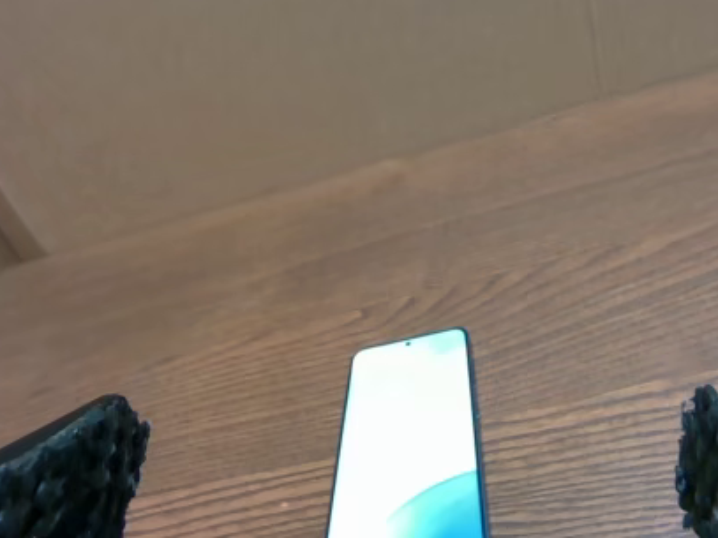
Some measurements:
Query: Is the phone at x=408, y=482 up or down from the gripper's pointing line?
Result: Down.
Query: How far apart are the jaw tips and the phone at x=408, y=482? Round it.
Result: 20 cm.
